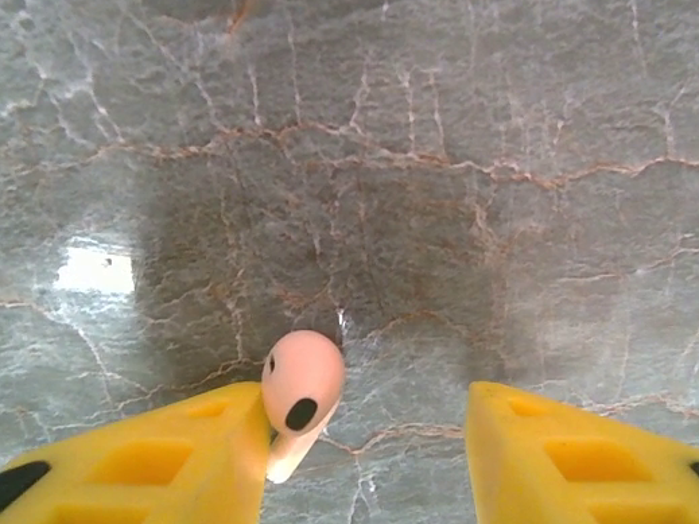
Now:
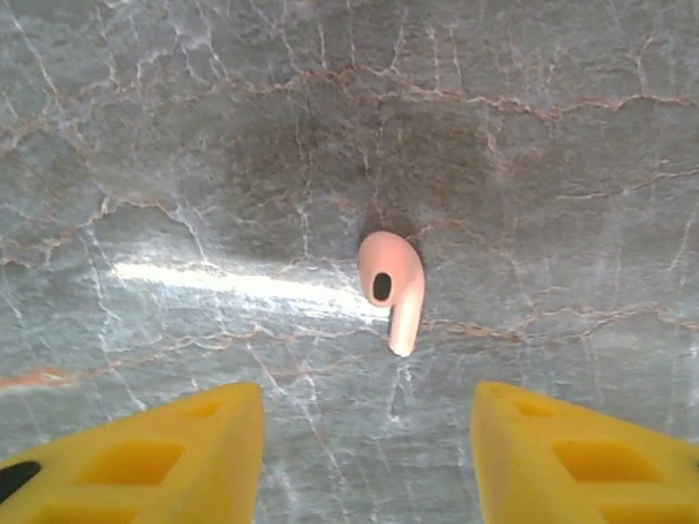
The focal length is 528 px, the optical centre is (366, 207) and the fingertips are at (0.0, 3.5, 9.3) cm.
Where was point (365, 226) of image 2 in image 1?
[316, 322]
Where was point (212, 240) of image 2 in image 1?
[111, 345]
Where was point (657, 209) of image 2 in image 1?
[675, 289]
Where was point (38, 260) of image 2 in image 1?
out of view
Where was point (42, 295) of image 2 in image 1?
out of view
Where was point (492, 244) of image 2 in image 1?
[477, 336]
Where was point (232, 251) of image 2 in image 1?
[140, 357]
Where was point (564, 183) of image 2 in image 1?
[568, 264]
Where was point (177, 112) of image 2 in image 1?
[49, 184]
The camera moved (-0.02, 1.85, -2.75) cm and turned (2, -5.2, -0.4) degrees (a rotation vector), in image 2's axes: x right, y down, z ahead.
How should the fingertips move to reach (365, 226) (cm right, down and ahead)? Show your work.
Match in image 1: (316, 322)
Lens distortion: small
Without the rotation = (316, 322) rotated by (-2, 5.2, 0.4) degrees = (363, 341)
Shift in y = 341 - 226 = 115 px
Pixels from centre = 341 - 207 = 134 px
Depth = (focal length * move down - pixels from centre * move ahead) / shift = (528 * 1.85 - 134 * (-2.75)) / 115 = (976.8 - (-368.5)) / 115 = 1345.3 / 115 = 11.7 cm
Right of the camera = (x - centre x) * depth / focal length = (365 - 366) * 11.7 / 528 = 0.0 cm
Down from the camera = (y - centre y) * depth / focal length = (226 - 207) * 11.7 / 528 = 0.4 cm
From the fingertips = (right, down, depth) - fingertips = (0.0, 0.4, 11.7) - (0.0, 3.5, 9.3) = (0.0, -3.1, 2.4) cm
Between the fingers? no
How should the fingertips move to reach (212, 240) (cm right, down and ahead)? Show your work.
Match in image 1: (111, 345)
Lens distortion: small
Without the rotation = (111, 345) rotated by (-2, 5.2, 0.4) degrees = (165, 358)
Shift in y = 358 - 240 = 118 px
Pixels from centre = 358 - 207 = 151 px
Depth = (focal length * move down - pixels from centre * move ahead) / shift = (528 * 1.85 - 151 * (-2.75)) / 118 = (976.8 - (-415.25)) / 118 = 1392.05 / 118 = 11.8 cm
Right of the camera = (x - centre x) * depth / focal length = (212 - 366) * 11.8 / 528 = -3.4 cm
Down from the camera = (y - centre y) * depth / focal length = (240 - 207) * 11.8 / 528 = 0.7 cm
From the fingertips = (right, down, depth) - fingertips = (-3.4, 0.7, 11.8) - (0.0, 3.5, 9.3) = (-3.4, -2.8, 2.5) cm
Between the fingers? no
